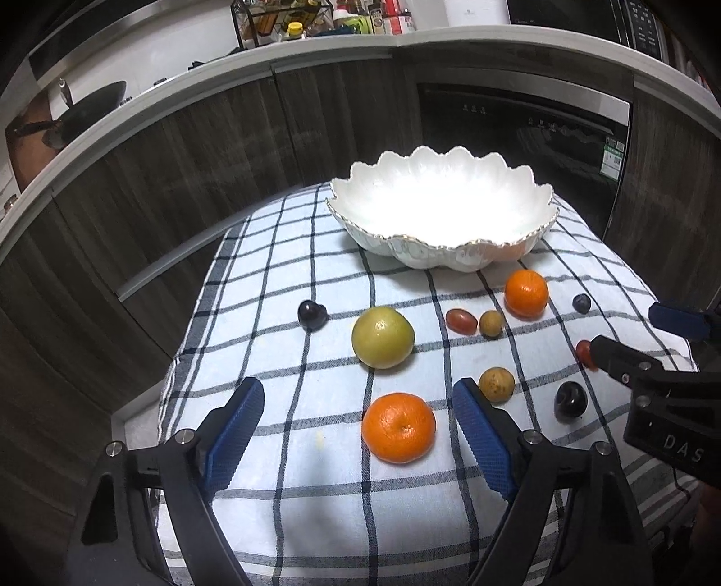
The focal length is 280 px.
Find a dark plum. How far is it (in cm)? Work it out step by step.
Location: (312, 314)
Edges: (297, 310), (326, 323)
Size in the image = √((326 - 297)² + (323 - 310)²) = 32 px
True size ≈ 3.0 cm
Depth = focal length · true size / size in the image = 280 · 3.0 / 32 = 26.2 cm
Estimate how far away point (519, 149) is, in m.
0.49
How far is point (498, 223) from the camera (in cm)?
32.6
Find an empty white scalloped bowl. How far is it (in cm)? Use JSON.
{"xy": [441, 212], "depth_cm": 36.4}
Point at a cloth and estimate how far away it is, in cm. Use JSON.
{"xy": [315, 504], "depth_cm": 15.1}
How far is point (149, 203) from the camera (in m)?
0.47
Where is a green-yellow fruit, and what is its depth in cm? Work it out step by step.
Location: (383, 336)
Edges: (359, 316), (404, 360)
Size in the image = √((404 - 359)² + (360 - 316)²) = 63 px
True size ≈ 4.7 cm
Depth = focal length · true size / size in the image = 280 · 4.7 / 63 = 20.9 cm
